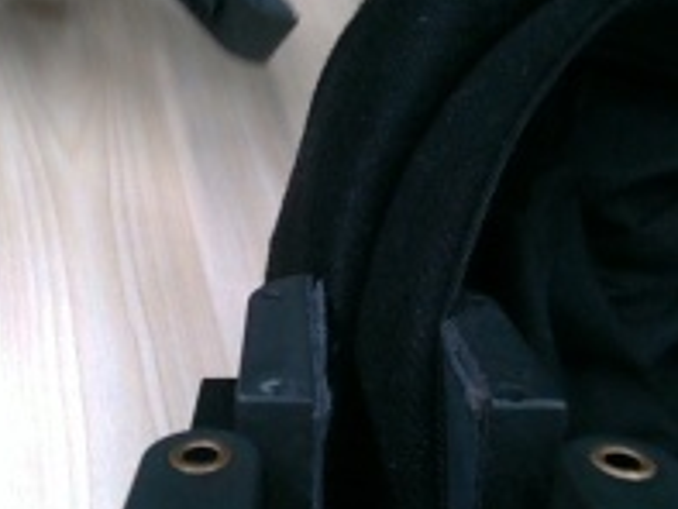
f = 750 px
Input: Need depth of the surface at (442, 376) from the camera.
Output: ~8.4 centimeters
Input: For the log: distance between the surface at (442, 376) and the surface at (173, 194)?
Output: ~20.7 centimeters
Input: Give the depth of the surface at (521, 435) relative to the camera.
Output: ~7.1 centimeters
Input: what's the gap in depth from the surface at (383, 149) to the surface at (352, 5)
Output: ~25.0 centimeters
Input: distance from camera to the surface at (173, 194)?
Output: ~27.5 centimeters
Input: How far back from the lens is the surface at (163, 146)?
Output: ~28.8 centimeters
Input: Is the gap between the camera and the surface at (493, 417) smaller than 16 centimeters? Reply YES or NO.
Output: YES
